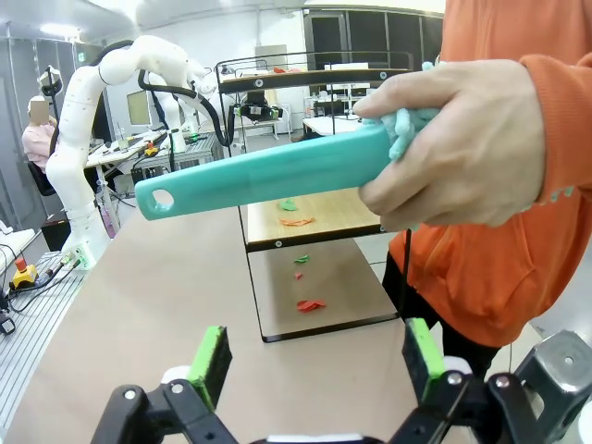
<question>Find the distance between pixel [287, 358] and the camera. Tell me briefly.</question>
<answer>Depth: 42.7 centimeters.</answer>
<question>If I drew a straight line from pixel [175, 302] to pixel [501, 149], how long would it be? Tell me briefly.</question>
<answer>Roughly 55.4 centimeters in a straight line.</answer>
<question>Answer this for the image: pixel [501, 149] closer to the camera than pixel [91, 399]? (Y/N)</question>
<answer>Y.</answer>
